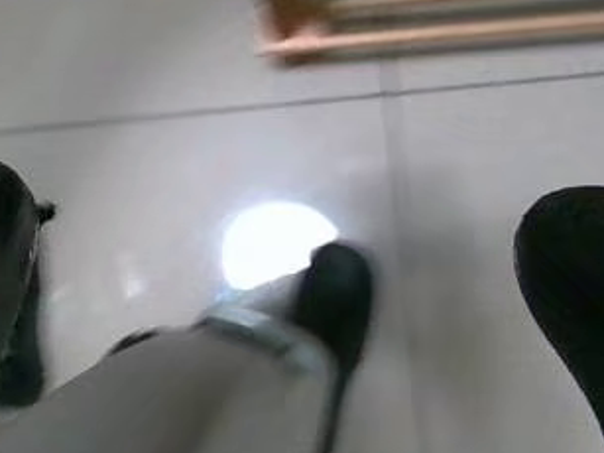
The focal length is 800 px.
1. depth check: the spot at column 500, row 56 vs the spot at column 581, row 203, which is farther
The spot at column 500, row 56.
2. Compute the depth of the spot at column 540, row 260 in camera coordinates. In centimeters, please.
Approx. 10.1 centimeters.
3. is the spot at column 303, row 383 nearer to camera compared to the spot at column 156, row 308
Yep.
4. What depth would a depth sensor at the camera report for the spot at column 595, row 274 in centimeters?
Approx. 9.0 centimeters.
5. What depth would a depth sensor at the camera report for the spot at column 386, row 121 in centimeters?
Approx. 66.1 centimeters.
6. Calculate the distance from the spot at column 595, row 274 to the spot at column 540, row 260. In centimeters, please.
Approx. 1.1 centimeters.
